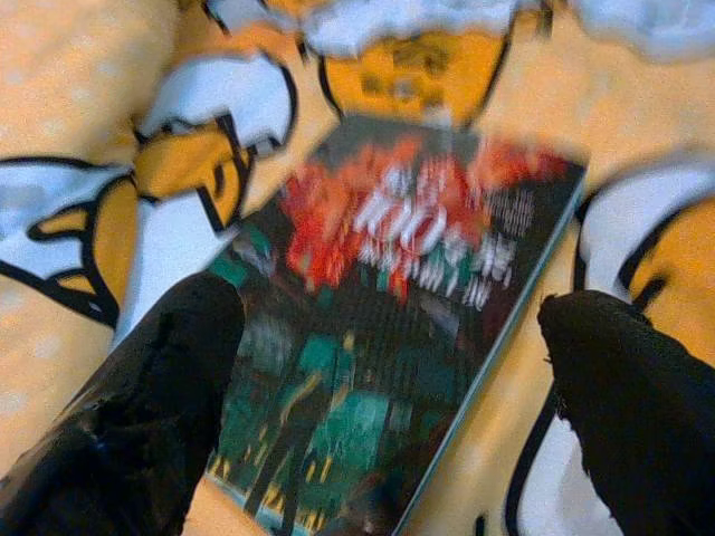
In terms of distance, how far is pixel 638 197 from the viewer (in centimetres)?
20.5

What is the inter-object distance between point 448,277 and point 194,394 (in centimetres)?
13.3

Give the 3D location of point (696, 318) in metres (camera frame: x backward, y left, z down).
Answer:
(-0.171, -0.127, 0.020)

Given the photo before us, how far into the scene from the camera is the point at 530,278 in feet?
0.596

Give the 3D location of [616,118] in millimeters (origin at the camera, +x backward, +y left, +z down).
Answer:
(-242, -138, -78)

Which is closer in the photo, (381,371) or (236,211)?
(381,371)

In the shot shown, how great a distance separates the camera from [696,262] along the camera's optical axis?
18.4cm

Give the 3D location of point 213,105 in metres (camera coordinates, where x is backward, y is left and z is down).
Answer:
(-0.302, 0.095, -0.106)

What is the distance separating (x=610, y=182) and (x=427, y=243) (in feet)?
0.303

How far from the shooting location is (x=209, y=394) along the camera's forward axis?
0.077 metres

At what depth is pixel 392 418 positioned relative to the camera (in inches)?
6.34

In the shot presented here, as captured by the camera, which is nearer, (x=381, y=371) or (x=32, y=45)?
(x=381, y=371)

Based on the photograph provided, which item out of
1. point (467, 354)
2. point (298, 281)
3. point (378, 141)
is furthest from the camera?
point (378, 141)

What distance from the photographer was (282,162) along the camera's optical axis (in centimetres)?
26.2

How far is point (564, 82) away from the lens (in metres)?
0.269

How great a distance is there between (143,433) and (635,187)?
223 mm

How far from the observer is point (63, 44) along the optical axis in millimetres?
264

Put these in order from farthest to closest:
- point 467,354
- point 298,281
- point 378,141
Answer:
point 378,141 → point 298,281 → point 467,354

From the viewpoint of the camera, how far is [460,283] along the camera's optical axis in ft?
0.610

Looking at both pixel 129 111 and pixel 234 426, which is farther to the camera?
pixel 129 111

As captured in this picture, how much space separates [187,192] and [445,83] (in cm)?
17.1

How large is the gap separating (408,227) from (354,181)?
0.045 m

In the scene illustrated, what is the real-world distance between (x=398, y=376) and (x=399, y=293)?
0.036m
